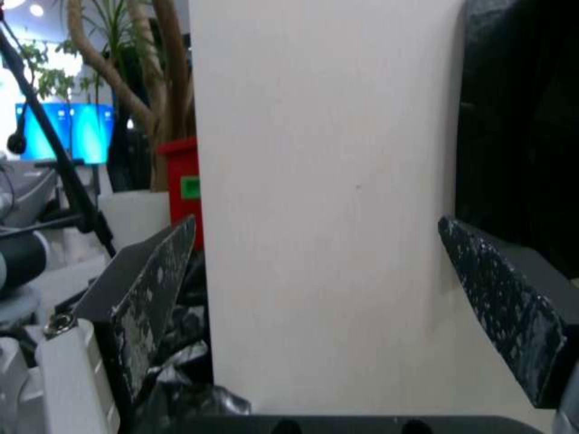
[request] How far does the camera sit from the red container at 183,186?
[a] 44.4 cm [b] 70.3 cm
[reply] [b] 70.3 cm
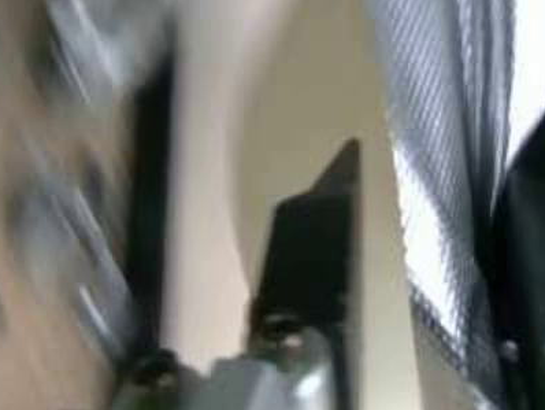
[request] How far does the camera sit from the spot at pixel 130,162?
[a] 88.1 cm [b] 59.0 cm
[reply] [b] 59.0 cm
